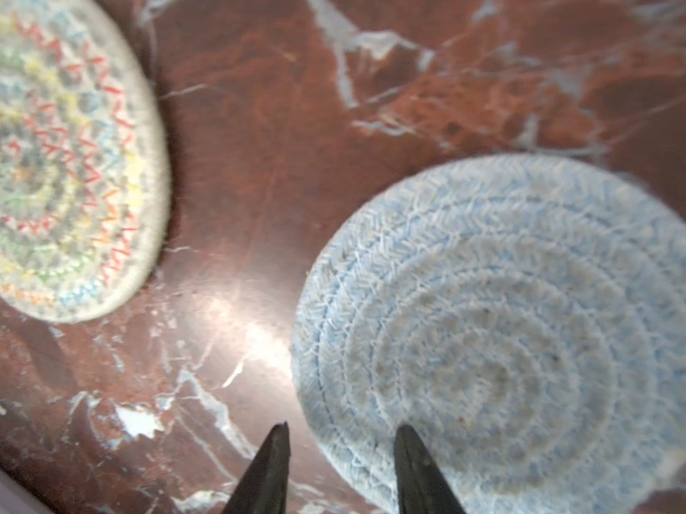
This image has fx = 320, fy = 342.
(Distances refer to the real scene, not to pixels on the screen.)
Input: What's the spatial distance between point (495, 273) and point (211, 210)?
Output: 8.2 cm.
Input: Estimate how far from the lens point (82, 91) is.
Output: 9.1 cm.
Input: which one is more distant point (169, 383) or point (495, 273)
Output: Point (169, 383).
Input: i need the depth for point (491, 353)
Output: 8.3 cm.
